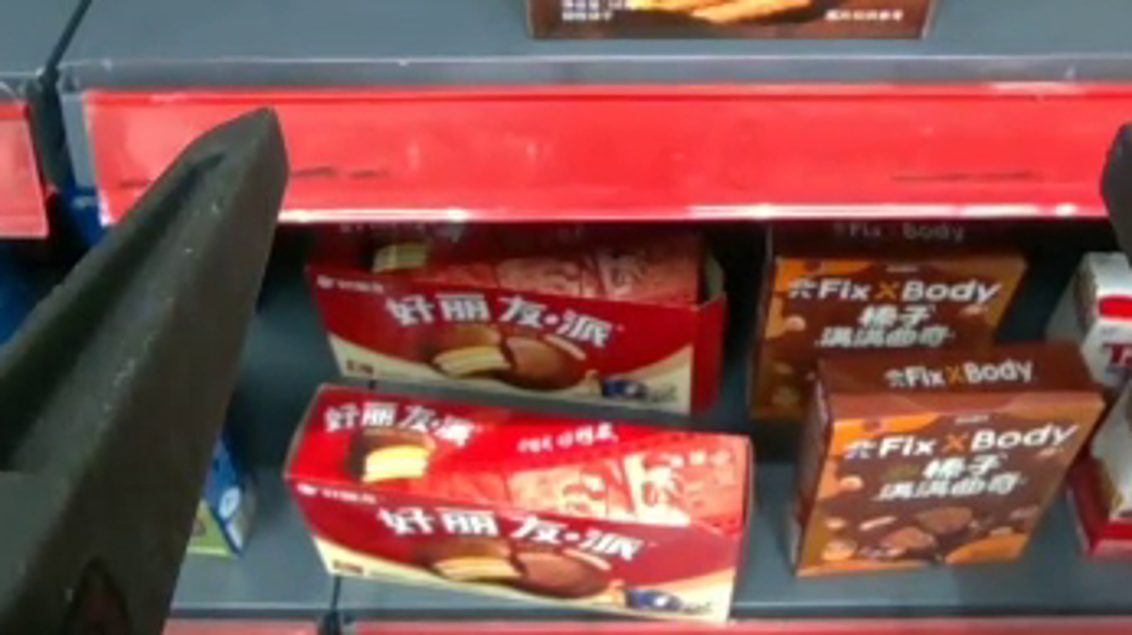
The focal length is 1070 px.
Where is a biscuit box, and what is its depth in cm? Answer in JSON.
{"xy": [570, 512], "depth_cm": 50.6}
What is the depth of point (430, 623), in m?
0.569
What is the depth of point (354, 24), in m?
0.291
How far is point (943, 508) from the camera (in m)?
0.508
